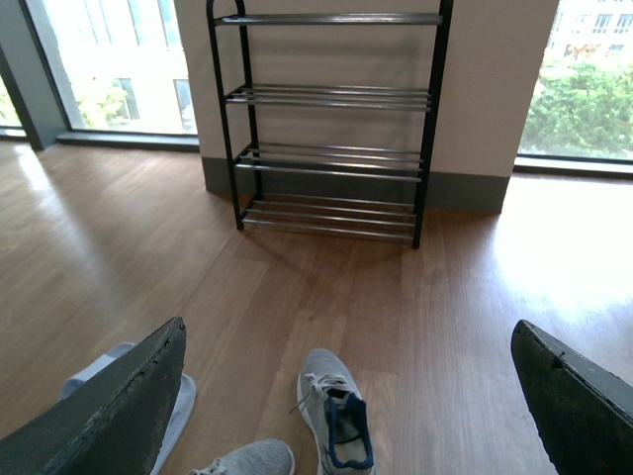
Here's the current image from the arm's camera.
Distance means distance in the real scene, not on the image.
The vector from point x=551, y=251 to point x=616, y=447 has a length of 110.1cm.
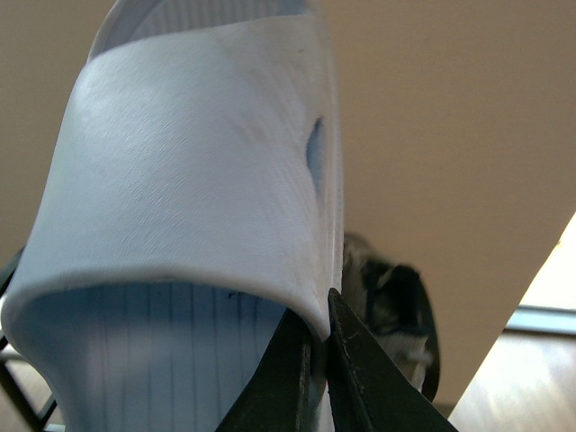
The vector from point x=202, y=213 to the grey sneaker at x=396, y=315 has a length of 36.6cm.
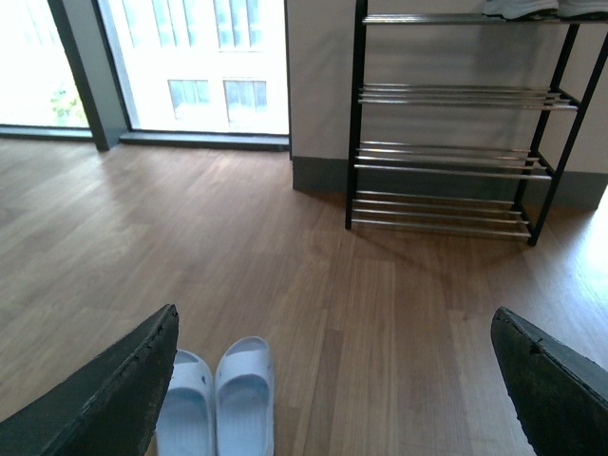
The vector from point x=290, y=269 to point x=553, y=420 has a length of 84.4cm.
